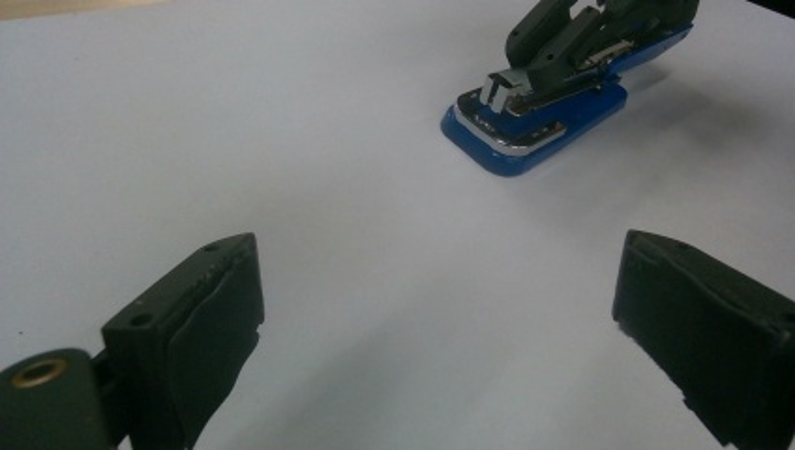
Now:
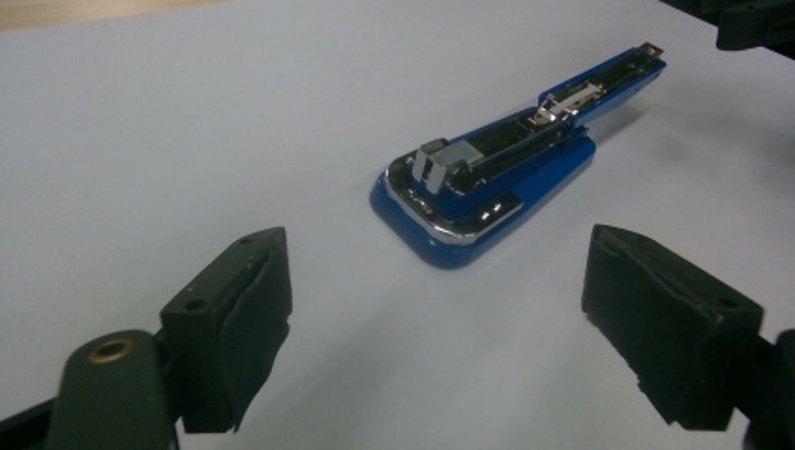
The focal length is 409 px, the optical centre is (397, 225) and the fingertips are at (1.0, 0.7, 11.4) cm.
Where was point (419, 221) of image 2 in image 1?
[483, 138]
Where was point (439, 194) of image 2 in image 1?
[501, 114]
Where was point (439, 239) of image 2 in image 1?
[501, 151]
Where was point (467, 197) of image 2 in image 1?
[523, 118]
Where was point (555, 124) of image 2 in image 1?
[593, 70]
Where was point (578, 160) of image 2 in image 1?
[612, 102]
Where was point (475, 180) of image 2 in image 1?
[529, 105]
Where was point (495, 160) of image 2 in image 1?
[545, 91]
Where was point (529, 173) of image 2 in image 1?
[571, 107]
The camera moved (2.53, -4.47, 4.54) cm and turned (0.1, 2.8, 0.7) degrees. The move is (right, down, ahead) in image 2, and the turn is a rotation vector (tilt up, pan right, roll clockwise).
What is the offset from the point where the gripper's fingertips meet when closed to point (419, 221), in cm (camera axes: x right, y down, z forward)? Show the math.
Match in image 1: (483, 138)
Lens distortion: small
With the camera's turn undone = (483, 138) rotated by (-0.1, -2.8, -0.7) degrees = (461, 139)
Disparity in y = 139 - 221 = -82 px
Pixels from centre = 139 - 225 = -86 px
Depth = (focal length × move down - pixels from centre × move ahead) / disparity = (409 × (-4.47) - (-86) × 4.54) / (-82) = (-1828.23 - (-390.44)) / (-82) = -1437.79 / (-82) = 17.5 cm
Right of the camera = (x - centre x) × depth / focal length = (419 - 397) × 17.5 / 409 = 0.9 cm
Down from the camera = (y - centre y) × depth / focal length = (221 - 225) × 17.5 / 409 = -0.2 cm
Offset = (right, down, depth) - fingertips = (0.9, -0.2, 17.5) - (1.0, 0.7, 11.4) = (-0.1, -0.9, 6.1) cm
Is that point where the fingertips would close? no
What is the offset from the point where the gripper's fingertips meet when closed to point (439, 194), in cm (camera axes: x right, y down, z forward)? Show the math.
Match in image 1: (501, 114)
Lens distortion: small
With the camera's turn undone = (501, 114) rotated by (-0.1, -2.8, -0.7) degrees = (479, 115)
Disparity in y = 115 - 194 = -79 px
Pixels from centre = 115 - 225 = -110 px
Depth = (focal length × move down - pixels from centre × move ahead) / disparity = (409 × (-4.47) - (-110) × 4.54) / (-79) = (-1828.23 - (-499.4)) / (-79) = -1328.83 / (-79) = 16.8 cm
Right of the camera = (x - centre x) × depth / focal length = (439 - 397) × 16.8 / 409 = 1.7 cm
Down from the camera = (y - centre y) × depth / focal length = (194 - 225) × 16.8 / 409 = -1.3 cm
Offset = (right, down, depth) - fingertips = (1.7, -1.3, 16.8) - (1.0, 0.7, 11.4) = (0.7, -2.0, 5.4) cm
Is that point where the fingertips would close? no
